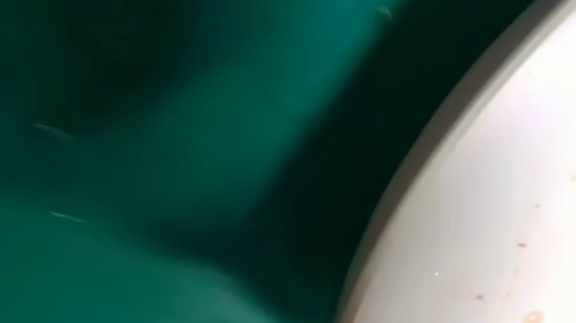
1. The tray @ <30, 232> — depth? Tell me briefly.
Somewhere near 9.2 cm.
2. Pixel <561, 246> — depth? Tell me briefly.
Somewhere near 8.8 cm.
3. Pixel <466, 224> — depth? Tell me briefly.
Somewhere near 8.5 cm.
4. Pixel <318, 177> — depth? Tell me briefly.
Somewhere near 9.3 cm.
